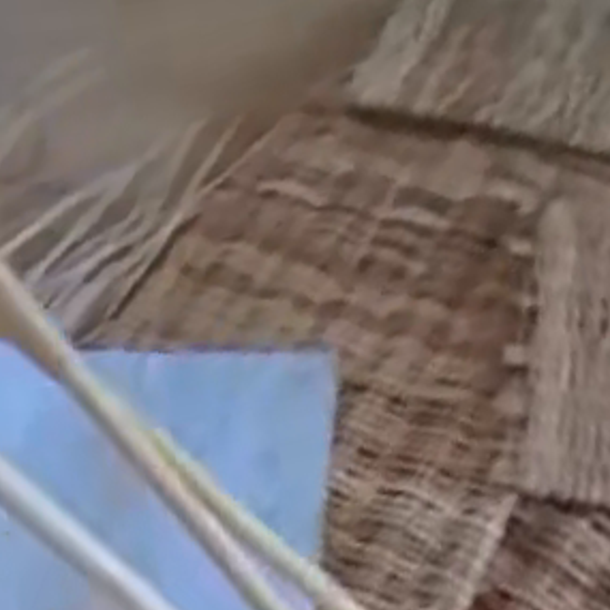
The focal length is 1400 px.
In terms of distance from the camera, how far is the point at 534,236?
39.77 inches

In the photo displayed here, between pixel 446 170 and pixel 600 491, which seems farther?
pixel 446 170

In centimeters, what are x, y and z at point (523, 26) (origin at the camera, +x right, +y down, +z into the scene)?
(18.8, -23.9, 119.1)

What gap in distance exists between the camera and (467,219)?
3.430ft

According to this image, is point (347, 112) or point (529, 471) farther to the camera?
point (347, 112)

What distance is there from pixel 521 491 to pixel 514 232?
0.214 m

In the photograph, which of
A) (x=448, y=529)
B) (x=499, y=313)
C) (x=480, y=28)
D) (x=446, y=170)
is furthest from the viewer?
(x=480, y=28)

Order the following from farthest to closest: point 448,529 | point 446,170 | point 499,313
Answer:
point 446,170
point 499,313
point 448,529

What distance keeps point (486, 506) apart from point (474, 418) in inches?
2.44

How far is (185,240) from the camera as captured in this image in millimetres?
1089

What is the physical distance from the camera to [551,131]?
1.082 meters

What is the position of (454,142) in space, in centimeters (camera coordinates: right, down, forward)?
(11.8, -12.8, 109.6)

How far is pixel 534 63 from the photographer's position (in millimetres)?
1184

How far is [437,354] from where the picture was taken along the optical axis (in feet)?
3.217

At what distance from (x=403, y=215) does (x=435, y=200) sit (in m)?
0.029

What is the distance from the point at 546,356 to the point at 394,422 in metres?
0.110

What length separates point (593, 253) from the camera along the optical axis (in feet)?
3.264

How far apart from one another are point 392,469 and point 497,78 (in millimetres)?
414

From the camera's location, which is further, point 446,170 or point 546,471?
point 446,170

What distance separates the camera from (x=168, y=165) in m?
1.143

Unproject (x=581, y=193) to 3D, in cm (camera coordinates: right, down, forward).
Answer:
(20.8, -8.4, 105.0)

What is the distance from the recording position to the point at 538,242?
1.001 metres

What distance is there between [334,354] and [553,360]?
15.0 cm
